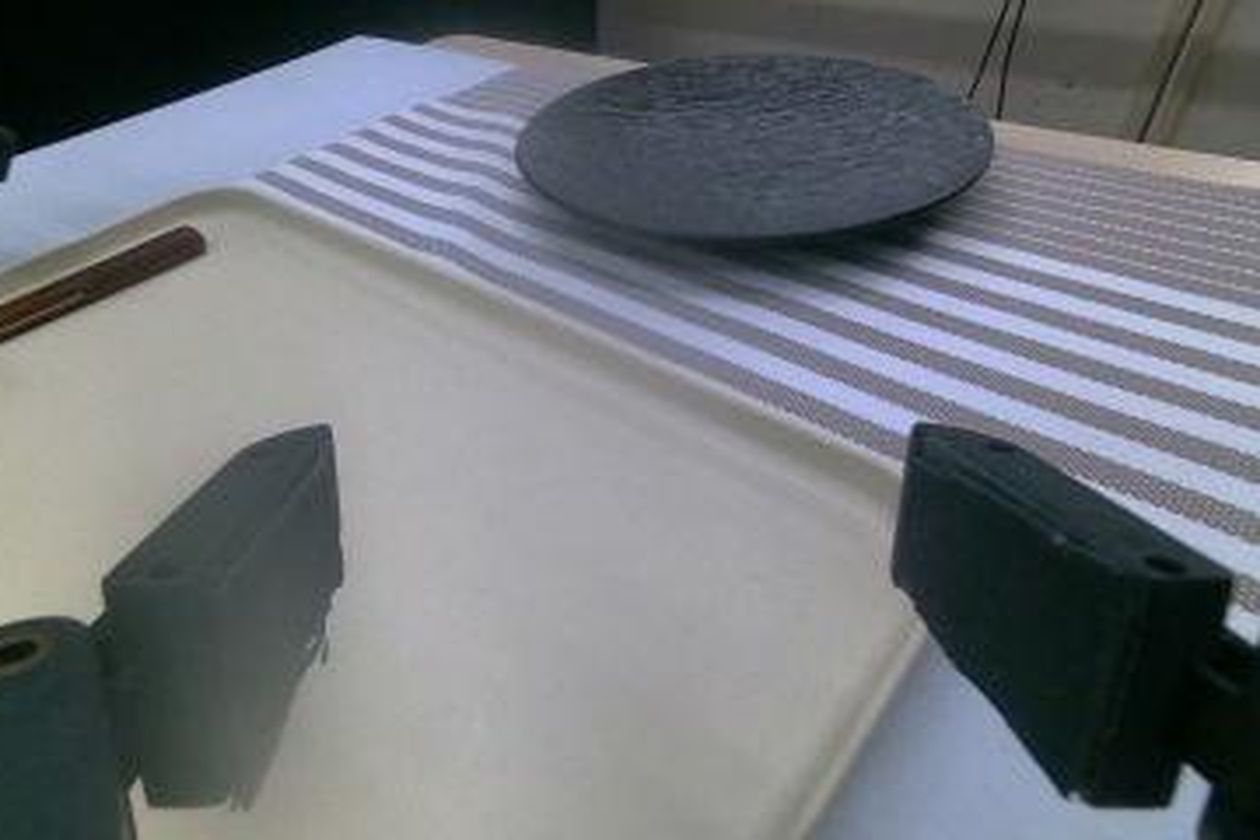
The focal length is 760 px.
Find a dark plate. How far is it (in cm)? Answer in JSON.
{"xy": [733, 148], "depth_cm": 36.6}
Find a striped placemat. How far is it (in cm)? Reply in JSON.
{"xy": [1062, 320], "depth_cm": 25.5}
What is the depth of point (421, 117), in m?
0.468
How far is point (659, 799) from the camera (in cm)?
14.6
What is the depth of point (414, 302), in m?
0.296
